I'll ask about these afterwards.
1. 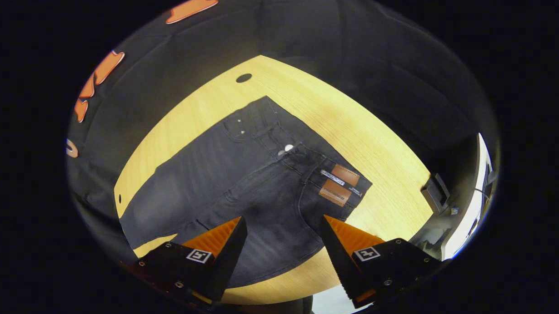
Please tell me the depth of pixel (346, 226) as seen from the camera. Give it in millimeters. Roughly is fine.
111 mm, roughly.
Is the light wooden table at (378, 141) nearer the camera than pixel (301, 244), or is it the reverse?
Pixel (301, 244) sits closer.
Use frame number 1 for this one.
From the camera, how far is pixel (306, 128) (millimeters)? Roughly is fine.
It's 279 mm away.
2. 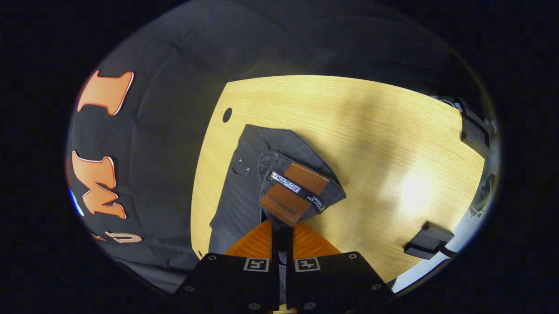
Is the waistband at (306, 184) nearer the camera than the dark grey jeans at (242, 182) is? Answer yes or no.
Yes.
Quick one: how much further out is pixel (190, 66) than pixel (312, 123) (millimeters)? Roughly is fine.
Roughly 120 mm farther from the camera.
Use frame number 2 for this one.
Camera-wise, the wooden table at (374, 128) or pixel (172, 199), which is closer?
Closer: the wooden table at (374, 128)
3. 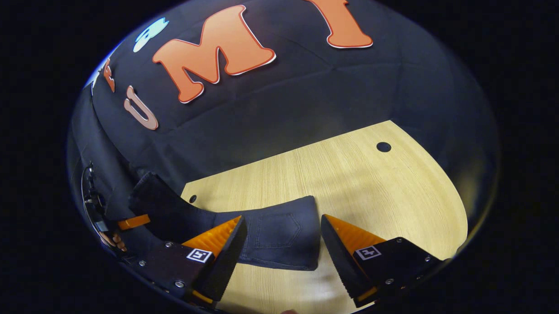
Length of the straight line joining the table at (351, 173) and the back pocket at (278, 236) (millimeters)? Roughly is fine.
About 304 mm, straight-line.
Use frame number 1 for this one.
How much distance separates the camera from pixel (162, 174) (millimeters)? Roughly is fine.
Close to 300 mm.
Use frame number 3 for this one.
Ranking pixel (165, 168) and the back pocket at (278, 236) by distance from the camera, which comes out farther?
The more distant is pixel (165, 168).
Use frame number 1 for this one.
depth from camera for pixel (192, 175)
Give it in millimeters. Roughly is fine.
Roughly 276 mm from the viewpoint.
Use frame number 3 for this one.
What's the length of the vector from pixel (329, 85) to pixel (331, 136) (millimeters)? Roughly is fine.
About 248 mm, straight-line.
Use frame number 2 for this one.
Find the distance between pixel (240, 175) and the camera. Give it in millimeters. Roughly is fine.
Pixel (240, 175) sits about 330 mm away.
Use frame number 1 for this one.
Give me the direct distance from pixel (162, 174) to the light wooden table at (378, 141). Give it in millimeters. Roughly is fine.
Estimated: 533 mm.
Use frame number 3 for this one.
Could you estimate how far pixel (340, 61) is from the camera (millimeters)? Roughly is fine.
Approximately 326 mm.
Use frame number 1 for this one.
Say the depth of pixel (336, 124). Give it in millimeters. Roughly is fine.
I'd say 276 mm.
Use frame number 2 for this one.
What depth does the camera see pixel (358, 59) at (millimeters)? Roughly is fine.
486 mm.
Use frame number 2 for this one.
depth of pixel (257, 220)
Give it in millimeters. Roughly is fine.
That's 266 mm.
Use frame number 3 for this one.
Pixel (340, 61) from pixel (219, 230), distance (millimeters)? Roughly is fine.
Just about 523 mm.
